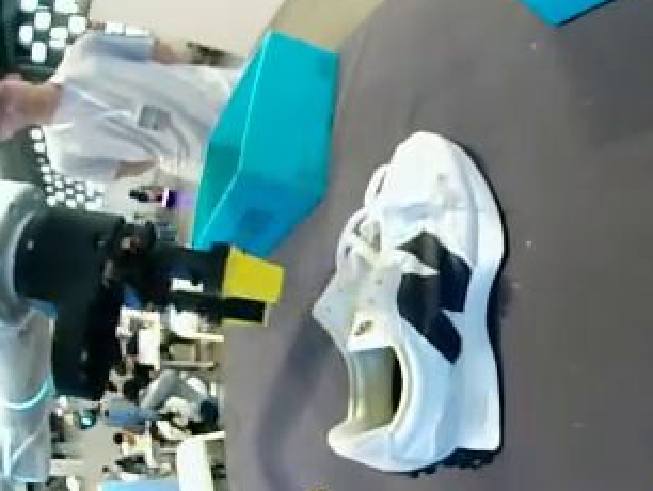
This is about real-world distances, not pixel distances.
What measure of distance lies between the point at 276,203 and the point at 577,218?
479 mm

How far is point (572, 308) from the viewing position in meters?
0.267

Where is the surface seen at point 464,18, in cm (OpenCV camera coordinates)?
(13.3, -27.3, 46.7)

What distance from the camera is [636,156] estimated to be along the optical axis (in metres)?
0.245

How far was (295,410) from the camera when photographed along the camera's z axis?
65.3 cm

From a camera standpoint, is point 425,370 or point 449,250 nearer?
point 425,370

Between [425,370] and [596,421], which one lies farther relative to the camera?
[425,370]

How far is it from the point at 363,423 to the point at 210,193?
0.772 m

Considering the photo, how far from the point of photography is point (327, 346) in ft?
1.909

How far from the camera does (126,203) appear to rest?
7.010 meters

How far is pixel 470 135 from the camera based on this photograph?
40.4 centimetres

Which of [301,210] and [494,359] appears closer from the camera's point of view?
[494,359]

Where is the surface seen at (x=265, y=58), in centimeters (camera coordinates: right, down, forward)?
(-12.1, -30.4, 69.9)

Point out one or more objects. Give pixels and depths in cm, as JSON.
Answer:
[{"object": "shoe", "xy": [419, 317], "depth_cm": 30.8}]

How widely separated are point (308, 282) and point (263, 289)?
387mm

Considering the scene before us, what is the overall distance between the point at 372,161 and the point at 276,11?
612.9cm

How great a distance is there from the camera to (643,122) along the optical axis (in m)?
0.245

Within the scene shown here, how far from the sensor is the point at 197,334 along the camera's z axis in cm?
221.3
